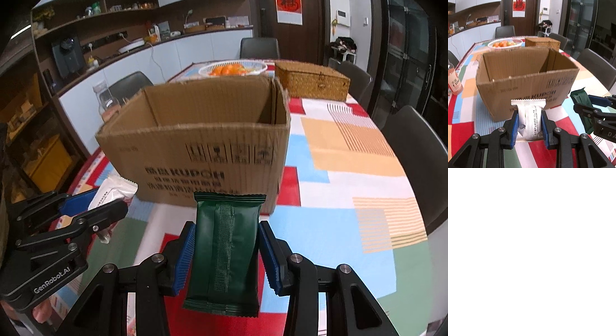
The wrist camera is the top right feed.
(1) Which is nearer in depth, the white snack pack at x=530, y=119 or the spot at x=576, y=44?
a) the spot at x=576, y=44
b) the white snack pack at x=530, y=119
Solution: b) the white snack pack at x=530, y=119
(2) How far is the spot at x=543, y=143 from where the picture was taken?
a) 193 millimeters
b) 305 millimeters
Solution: a) 193 millimeters
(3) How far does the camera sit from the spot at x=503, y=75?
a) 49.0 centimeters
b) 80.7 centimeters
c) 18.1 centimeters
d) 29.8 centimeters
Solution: d) 29.8 centimeters
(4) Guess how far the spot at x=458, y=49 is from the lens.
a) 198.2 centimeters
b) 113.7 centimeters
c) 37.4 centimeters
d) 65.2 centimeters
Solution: b) 113.7 centimeters
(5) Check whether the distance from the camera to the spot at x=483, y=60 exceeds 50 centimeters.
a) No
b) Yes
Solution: a) No
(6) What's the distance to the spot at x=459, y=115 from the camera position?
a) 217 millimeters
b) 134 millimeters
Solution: a) 217 millimeters
